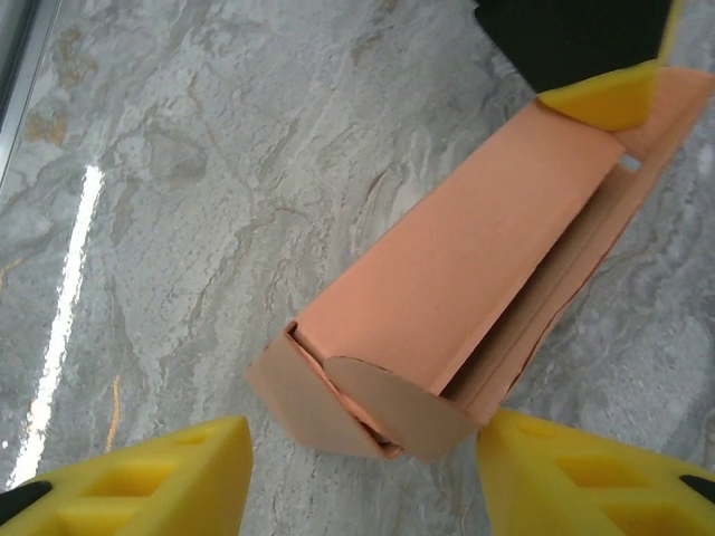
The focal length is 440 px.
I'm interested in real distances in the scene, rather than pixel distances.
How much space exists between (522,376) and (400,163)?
141 millimetres

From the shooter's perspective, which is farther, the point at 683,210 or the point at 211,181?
the point at 683,210

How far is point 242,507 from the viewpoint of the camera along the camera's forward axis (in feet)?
0.293

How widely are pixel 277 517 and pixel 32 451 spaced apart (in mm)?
104

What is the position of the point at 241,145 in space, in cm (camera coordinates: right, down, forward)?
(-6.4, -6.7, 23.9)

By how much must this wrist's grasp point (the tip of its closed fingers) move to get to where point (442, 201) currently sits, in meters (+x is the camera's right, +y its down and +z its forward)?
(0.022, -0.054, 0.026)

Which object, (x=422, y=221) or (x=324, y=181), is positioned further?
(x=324, y=181)

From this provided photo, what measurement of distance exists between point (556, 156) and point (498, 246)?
1.71 inches

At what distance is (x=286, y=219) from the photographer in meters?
0.233

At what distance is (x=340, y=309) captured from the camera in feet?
0.337

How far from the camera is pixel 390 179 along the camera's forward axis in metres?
0.257

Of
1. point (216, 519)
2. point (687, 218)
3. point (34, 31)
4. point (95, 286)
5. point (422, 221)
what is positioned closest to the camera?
point (216, 519)

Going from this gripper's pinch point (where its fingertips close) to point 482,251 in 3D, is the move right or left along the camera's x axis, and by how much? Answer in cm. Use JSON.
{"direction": "right", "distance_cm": 3.0}

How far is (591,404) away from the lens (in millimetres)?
247

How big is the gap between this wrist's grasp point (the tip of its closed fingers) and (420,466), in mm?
137

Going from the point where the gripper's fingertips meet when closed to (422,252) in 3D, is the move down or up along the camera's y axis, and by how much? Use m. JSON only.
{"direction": "up", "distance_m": 0.039}

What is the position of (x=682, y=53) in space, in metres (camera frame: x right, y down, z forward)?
(0.275, -0.184, 0.368)

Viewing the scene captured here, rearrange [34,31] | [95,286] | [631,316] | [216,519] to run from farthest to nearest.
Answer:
[631,316]
[34,31]
[95,286]
[216,519]

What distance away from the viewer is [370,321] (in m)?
0.101

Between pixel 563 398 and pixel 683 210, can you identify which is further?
pixel 683 210

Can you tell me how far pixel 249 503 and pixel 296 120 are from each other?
19.9 centimetres

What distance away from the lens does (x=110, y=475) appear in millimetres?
68

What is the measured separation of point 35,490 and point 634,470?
89 mm

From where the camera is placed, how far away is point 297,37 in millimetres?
270

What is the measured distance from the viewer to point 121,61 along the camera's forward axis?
0.235m

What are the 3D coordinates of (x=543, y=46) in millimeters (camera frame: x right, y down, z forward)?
(58, -70, 136)

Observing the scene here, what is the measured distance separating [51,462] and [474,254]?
18.7 centimetres
